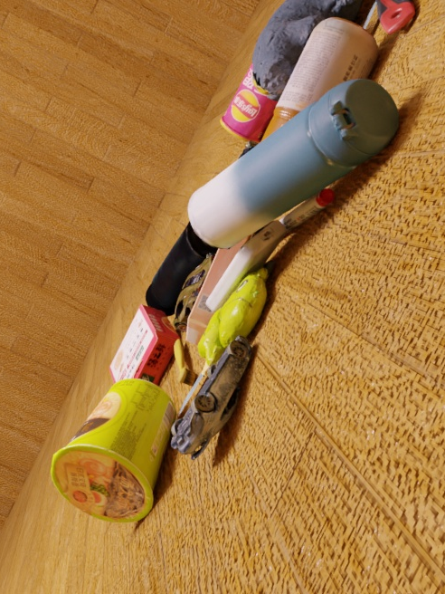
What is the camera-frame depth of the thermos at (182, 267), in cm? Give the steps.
Edges: (200, 238), (151, 308)
Actual span parallel to the image plane ≈ 11.9 cm
Span in pixels = √((200 - 151)² + (308 - 238)²) = 85 px
Focal length ≈ 830 px
Depth = focal length · actual span / span in pixels = 830 · 11.9 / 85 = 116.2 cm
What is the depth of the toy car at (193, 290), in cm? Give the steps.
Edges: (210, 255), (179, 335)
Actual span parallel to the image plane ≈ 10.9 cm
Span in pixels = √((210 - 179)² + (335 - 255)²) = 86 px
Depth = focal length · actual span / span in pixels = 830 · 10.9 / 86 = 105.2 cm
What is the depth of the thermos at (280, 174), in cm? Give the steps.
Edges: (192, 230), (391, 97)
Actual span parallel to the image plane ≈ 20.2 cm
Span in pixels = √((391 - 192)² + (230 - 97)²) = 239 px
Depth = focal length · actual span / span in pixels = 830 · 20.2 / 239 = 70.2 cm
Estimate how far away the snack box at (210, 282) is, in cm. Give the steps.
Edges: (241, 241), (192, 348)
Actual span parallel to the image plane ≈ 13.3 cm
Span in pixels = √((241 - 192)² + (348 - 241)²) = 118 px
Depth = focal length · actual span / span in pixels = 830 · 13.3 / 118 = 93.6 cm
